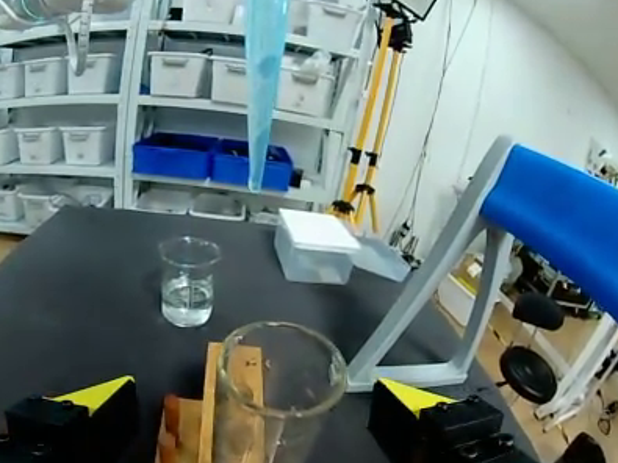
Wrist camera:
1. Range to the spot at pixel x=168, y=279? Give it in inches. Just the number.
12.3
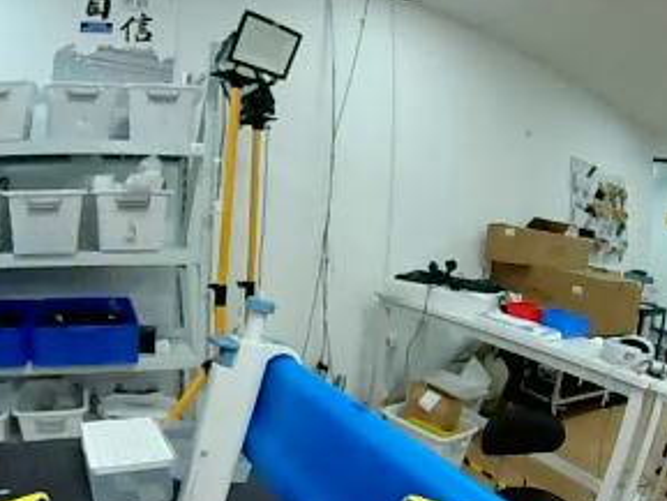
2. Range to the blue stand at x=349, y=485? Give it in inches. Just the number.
7.7
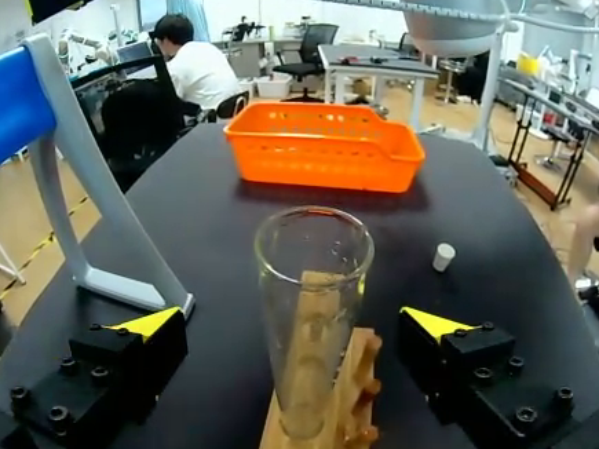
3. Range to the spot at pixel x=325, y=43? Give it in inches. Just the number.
102.5
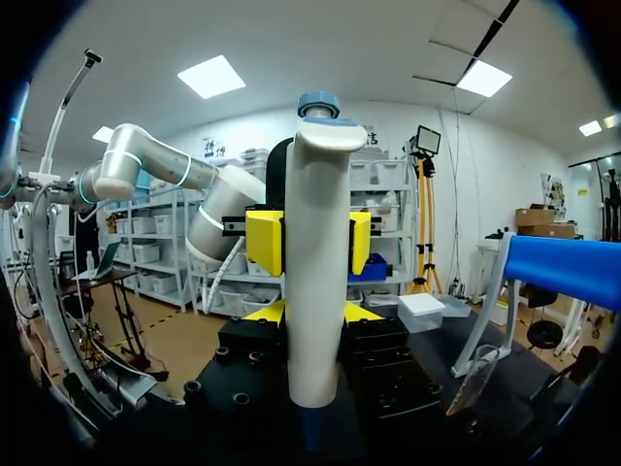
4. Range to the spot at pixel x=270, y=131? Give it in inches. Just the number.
94.7
